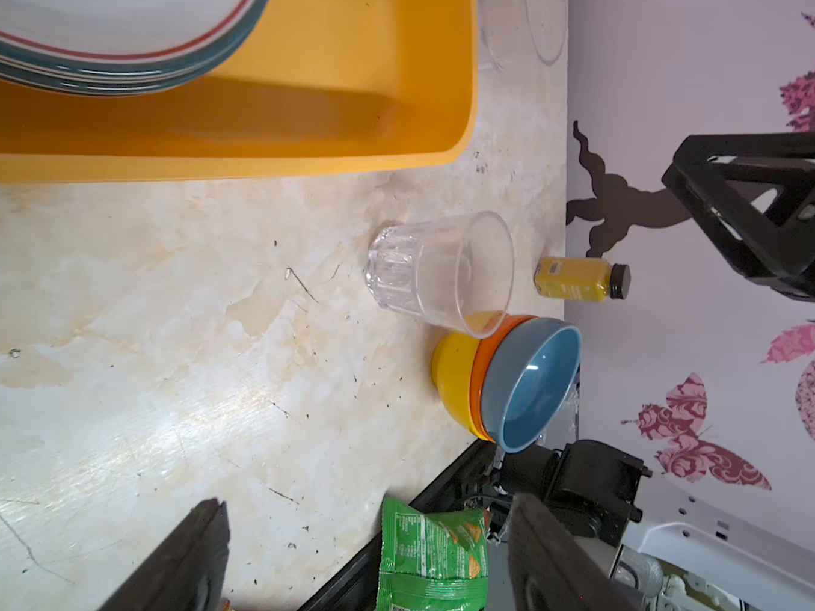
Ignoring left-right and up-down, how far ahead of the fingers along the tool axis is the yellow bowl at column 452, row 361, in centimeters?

23.3

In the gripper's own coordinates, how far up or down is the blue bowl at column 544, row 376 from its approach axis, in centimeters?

down: 15.0

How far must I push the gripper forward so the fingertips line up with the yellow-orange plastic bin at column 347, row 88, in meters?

0.260

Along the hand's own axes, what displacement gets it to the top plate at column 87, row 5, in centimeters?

left: 10.4, up: 11.1, forward: 12.5

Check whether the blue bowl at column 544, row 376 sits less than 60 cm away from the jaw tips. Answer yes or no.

Yes.

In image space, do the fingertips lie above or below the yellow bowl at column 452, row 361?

Below.

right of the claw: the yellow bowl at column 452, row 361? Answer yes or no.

Yes.

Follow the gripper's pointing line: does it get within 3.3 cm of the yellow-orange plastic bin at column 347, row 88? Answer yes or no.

No.

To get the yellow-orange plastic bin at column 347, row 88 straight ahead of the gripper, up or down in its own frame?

up

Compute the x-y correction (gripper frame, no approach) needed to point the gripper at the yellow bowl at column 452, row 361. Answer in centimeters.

right: 8.3, down: 12.4

